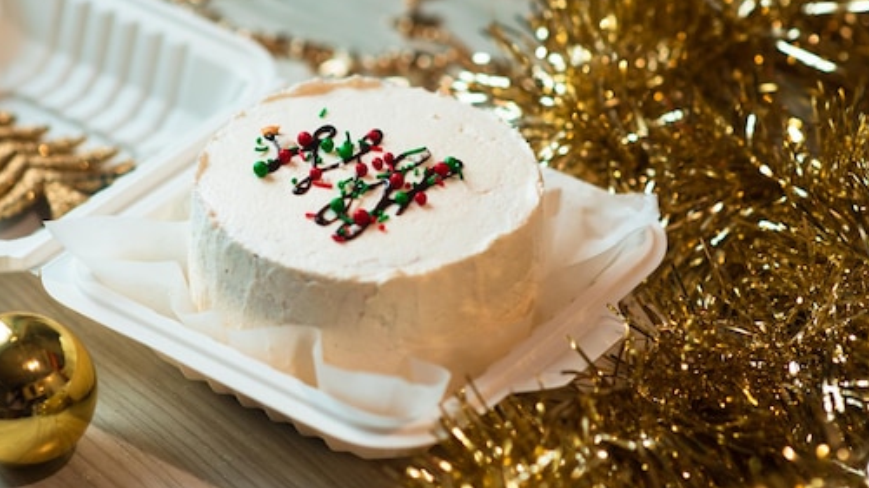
### distance from camera to the gold glitter christmas tree ornament at pixel [21, 165] in cm? Tell me briefly.
Approximately 76.1 cm.

### Determine the physical width of the white bento cake. (Unit: cm) Tell me briefly.
Probably around 10.5 cm.

### How much distance lies between the christmas tree icing decoration at pixel [355, 176] and the white bento cake at pixel [371, 224], point to point in cm? Tell me briefly.
approx 2.3 cm

